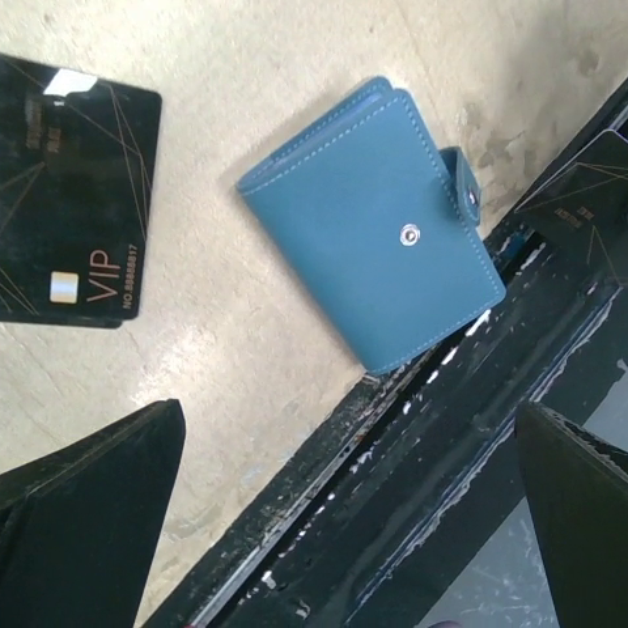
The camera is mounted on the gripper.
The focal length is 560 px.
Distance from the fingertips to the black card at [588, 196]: 15 centimetres.
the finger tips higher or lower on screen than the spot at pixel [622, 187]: Lower.
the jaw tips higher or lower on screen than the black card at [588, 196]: Lower.
